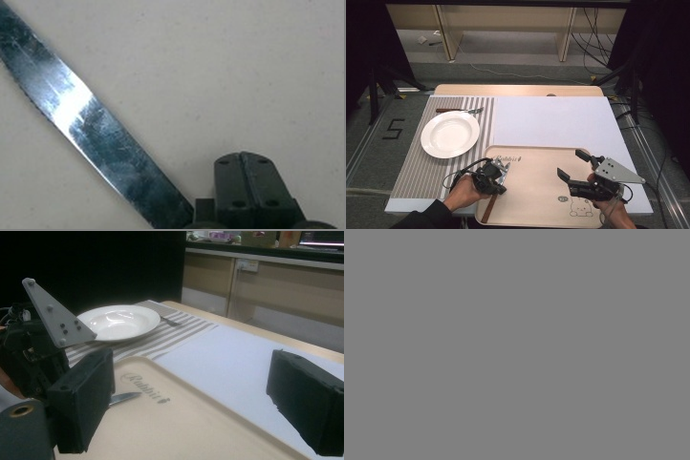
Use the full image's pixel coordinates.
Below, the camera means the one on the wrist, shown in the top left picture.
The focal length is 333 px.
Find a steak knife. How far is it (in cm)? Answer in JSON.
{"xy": [73, 119], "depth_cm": 10.7}
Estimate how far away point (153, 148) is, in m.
0.111
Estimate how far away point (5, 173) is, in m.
0.100
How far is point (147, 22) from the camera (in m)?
0.117
